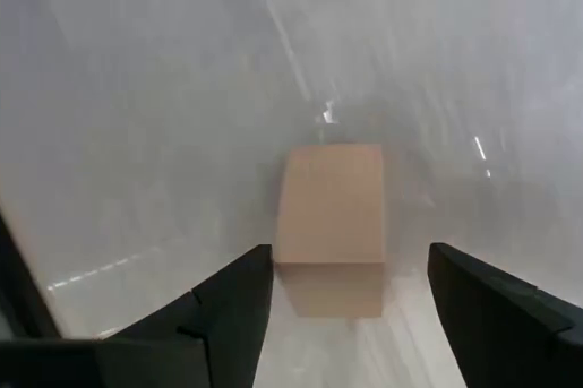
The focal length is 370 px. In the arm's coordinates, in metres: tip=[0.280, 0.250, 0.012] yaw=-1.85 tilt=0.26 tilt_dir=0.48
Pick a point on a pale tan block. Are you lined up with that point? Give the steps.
Pale tan block: at (329, 209)
Where the gripper would land: (360, 261)
Offset right in the picture ≈ -0.009 m
Offset up in the picture ≈ 0.016 m
Picture right, in the arm's axes = (cos(yaw), sin(yaw)) = (cos(-1.85), sin(-1.85)) = (-0.276, -0.961)
Picture up, in the arm's axes = (-sin(yaw), cos(yaw)) = (0.961, -0.276)
Move = offset right * picture right + offset up * picture up = -0.009 * (-0.276, -0.961) + 0.016 * (0.961, -0.276) = (0.018, 0.004) m
Target = tip + move = (0.280, 0.250) + (0.018, 0.004) = (0.298, 0.254) m
Distance to move = sqrt(0.018^2 + 0.004^2) = 0.018 m
Lined up (within 0.02 m)? 0.018 < 0.02, so yes
